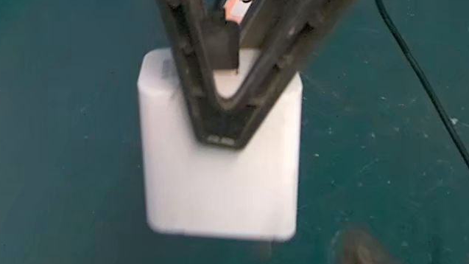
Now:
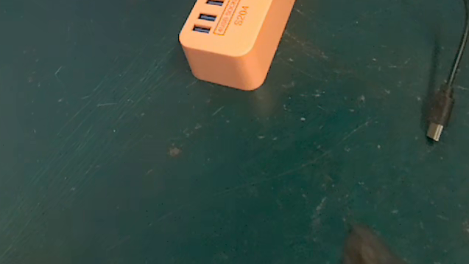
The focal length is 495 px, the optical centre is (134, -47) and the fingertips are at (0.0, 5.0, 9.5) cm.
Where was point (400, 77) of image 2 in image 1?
[408, 115]
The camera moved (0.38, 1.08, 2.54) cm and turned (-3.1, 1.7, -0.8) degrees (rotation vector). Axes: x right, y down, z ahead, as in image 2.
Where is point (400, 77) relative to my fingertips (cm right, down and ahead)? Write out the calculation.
In image 1: (408, 115)
Lens distortion: small
Without the rotation = (408, 115) rotated by (3.1, -1.7, 0.8) degrees = (383, 87)
Parallax in x = 383 − 400 = -17 px
Pixels from centre = 383 − 134 = 249 px
Depth = (focal length × move right − pixels from centre × move ahead) ÷ parallax = (495 × 0.38 − 249 × 2.54) ÷ (-17) = (188.1 − 632.46) ÷ (-17) = -444.36 ÷ (-17) = 26.1 cm
Right of the camera ≈ 14.0 cm
Down from the camera ≈ 6.1 cm
Offset = (right, down, depth) − fingertips = (14.0, 6.1, 26.1) − (0.0, 5.0, 9.5) = (14.0, 1.1, 16.6) cm
Between the fingers? no
